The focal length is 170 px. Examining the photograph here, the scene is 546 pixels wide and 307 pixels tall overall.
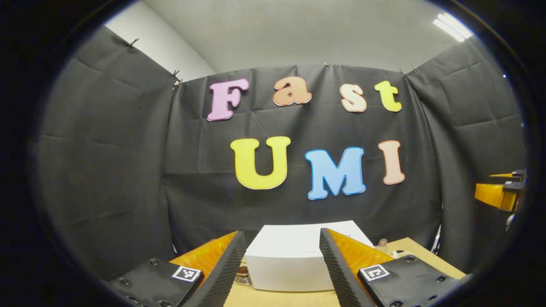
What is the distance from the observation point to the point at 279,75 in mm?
1122

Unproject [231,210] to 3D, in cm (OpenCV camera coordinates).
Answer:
(-24.5, 37.5, 89.4)

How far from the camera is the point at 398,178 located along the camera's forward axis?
0.871m

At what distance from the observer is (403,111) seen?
962mm

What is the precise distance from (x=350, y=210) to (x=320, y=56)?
2.464m

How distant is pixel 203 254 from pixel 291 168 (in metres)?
0.869

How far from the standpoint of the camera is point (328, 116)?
1004mm

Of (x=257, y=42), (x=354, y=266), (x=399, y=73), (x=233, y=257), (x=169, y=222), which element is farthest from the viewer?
(x=257, y=42)

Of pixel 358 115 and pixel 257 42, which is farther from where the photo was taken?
pixel 257 42

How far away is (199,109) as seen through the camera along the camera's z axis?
106.3 cm

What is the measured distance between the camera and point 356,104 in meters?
1.007

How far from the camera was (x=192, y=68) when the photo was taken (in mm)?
1799

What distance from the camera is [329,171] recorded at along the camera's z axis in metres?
0.930

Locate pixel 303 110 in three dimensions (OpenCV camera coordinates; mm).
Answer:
(195, -321, 1025)

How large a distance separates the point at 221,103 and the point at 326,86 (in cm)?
76.2

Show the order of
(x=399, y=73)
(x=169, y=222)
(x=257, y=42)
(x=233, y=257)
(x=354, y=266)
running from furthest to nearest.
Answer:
1. (x=257, y=42)
2. (x=399, y=73)
3. (x=169, y=222)
4. (x=233, y=257)
5. (x=354, y=266)

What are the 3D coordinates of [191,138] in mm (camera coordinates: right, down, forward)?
(-546, -115, 997)

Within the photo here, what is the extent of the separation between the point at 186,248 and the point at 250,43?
2.844 meters

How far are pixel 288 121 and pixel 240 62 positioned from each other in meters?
2.064

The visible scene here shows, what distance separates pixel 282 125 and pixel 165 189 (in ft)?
2.953

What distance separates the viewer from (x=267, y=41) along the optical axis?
1.903 m

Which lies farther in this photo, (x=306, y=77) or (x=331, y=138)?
(x=306, y=77)

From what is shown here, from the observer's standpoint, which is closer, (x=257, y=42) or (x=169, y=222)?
(x=169, y=222)
